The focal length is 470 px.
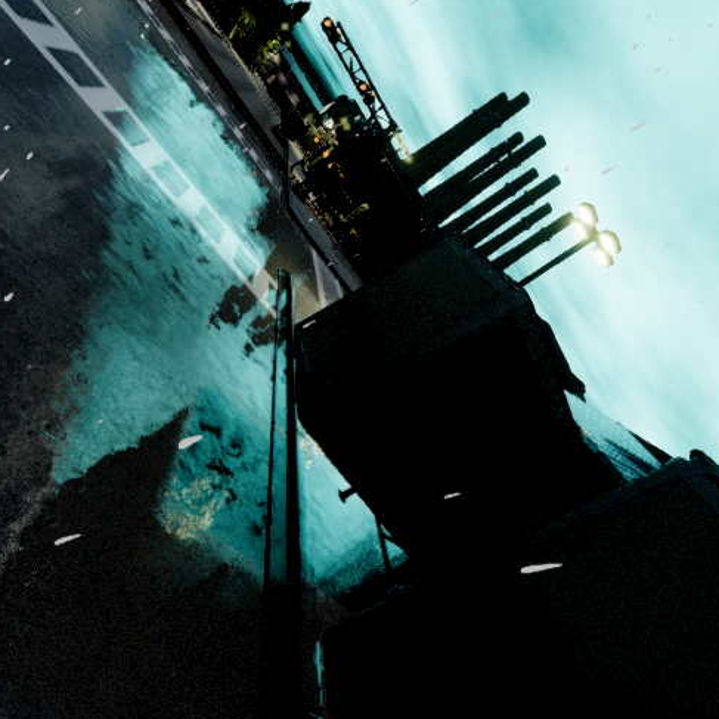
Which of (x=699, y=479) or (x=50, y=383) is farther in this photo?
(x=50, y=383)

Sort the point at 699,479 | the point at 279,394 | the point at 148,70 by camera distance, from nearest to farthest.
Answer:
the point at 699,479 → the point at 279,394 → the point at 148,70

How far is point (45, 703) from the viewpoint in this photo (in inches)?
129

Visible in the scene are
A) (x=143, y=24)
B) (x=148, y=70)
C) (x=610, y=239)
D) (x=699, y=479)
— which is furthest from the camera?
(x=143, y=24)

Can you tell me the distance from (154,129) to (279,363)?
323 inches

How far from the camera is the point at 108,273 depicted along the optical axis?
24.2ft

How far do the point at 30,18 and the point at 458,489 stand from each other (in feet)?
42.9

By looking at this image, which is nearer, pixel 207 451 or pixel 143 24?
pixel 207 451

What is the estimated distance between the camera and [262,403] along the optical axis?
933 centimetres

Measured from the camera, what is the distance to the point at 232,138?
1042 inches

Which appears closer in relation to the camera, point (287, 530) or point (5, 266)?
point (5, 266)

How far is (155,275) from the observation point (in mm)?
8690

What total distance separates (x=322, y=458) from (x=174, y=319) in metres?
3.83

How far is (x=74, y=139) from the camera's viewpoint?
9.16 m

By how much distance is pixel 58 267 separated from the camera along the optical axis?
6.40 meters

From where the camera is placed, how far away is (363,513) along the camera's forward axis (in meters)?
9.79

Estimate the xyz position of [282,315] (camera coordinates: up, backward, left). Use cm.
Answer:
(125, -1413, 223)

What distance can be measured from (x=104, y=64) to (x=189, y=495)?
13.3 m

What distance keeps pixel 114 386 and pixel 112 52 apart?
14.0m

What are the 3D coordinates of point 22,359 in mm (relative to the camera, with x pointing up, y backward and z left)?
(-21, -4977, 3389)

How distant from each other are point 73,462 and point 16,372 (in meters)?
1.04

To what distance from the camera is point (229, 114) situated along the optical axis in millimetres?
31298

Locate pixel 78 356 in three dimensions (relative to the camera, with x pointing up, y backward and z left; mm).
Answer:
(11, -5708, 3258)
